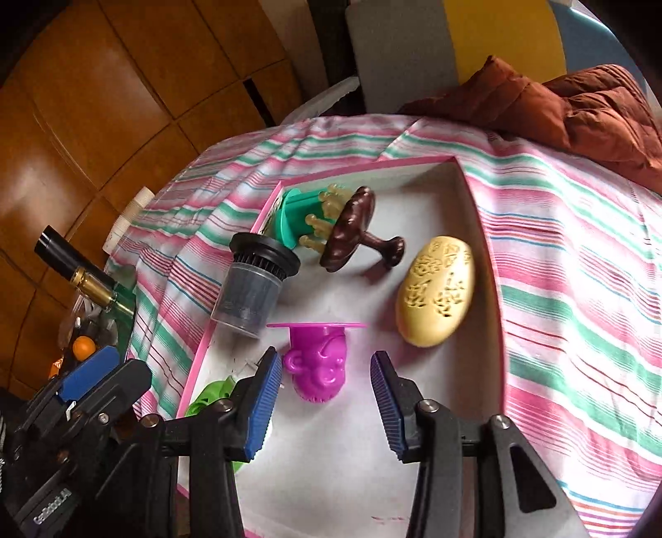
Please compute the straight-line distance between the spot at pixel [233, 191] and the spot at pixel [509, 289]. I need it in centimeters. Approximately 35.6 centimetres.
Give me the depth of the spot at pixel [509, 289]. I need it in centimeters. 13.5 centimetres.
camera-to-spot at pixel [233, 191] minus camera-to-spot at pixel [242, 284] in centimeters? It's 17.5 centimetres deeper.
